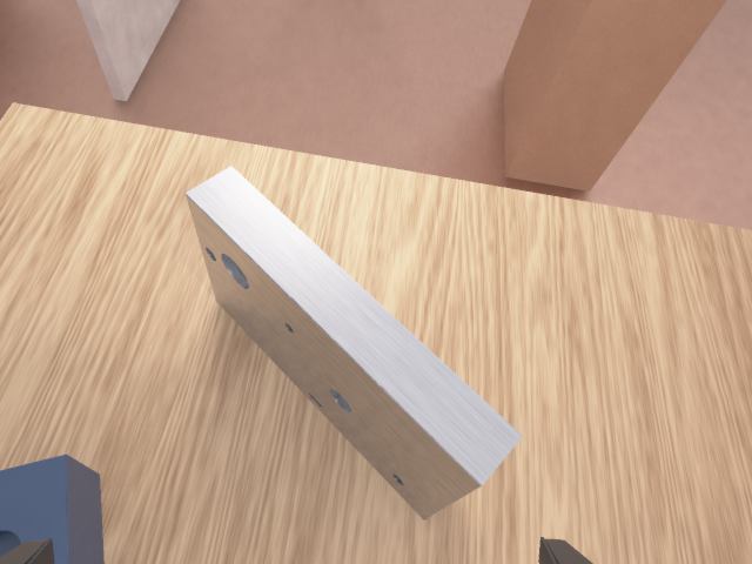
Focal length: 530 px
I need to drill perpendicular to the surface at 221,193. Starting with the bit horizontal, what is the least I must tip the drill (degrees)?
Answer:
90°
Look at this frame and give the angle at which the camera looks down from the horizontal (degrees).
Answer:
59°
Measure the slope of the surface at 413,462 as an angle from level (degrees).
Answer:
90°
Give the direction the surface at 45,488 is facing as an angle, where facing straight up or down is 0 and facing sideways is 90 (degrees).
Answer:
0°
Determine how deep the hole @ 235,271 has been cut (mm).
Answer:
5 mm
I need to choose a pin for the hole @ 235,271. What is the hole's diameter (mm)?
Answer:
24 mm
